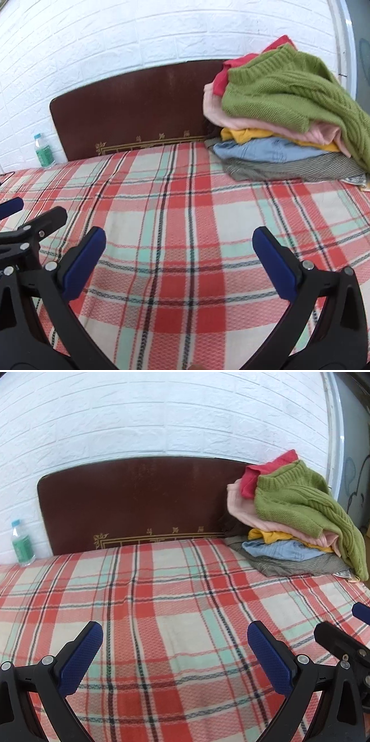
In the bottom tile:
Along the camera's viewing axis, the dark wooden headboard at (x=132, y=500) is 42.5 cm out.
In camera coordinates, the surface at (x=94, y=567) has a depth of 34.9 cm.
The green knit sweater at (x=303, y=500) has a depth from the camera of 32.6 cm.
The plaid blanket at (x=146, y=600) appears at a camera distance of 27.8 cm.
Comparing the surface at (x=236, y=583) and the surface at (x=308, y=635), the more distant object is the surface at (x=236, y=583).
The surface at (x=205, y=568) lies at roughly 35.8 cm from the camera.
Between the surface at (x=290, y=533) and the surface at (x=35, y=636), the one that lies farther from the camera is the surface at (x=290, y=533).
